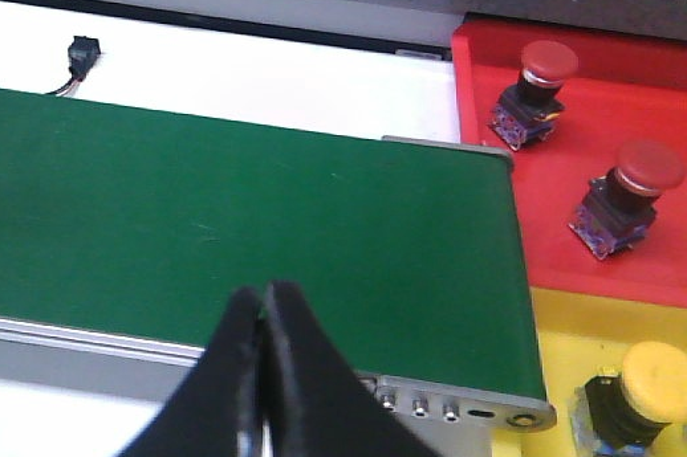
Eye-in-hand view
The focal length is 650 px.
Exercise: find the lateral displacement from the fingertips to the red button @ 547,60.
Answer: Around 187 mm to the right.
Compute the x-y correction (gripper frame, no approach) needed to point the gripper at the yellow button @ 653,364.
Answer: It's 175 mm to the right and 122 mm down.
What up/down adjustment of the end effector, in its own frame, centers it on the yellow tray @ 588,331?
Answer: The gripper's vertical error to the yellow tray @ 588,331, expressed in its own frame, is 160 mm down.
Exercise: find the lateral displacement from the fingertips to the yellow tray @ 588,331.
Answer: Around 189 mm to the right.
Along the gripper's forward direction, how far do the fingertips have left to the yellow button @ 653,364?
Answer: Around 150 mm to go.
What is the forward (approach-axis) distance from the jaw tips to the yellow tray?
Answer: 230 mm more.
